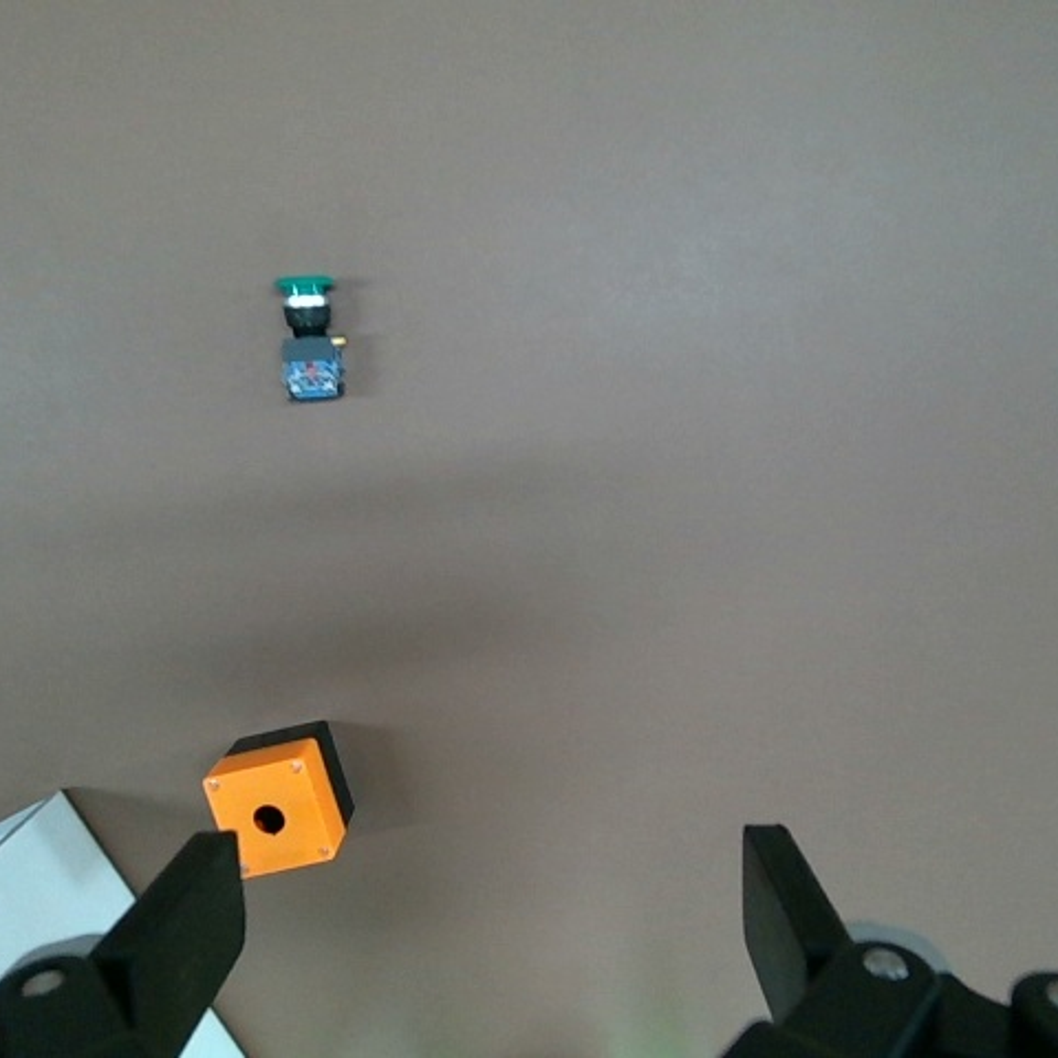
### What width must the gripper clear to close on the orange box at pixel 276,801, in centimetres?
8.2 centimetres

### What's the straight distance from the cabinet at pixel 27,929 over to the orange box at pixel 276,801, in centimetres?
17.3 centimetres

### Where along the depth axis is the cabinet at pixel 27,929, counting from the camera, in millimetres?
545 millimetres

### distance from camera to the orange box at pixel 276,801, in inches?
22.4 inches

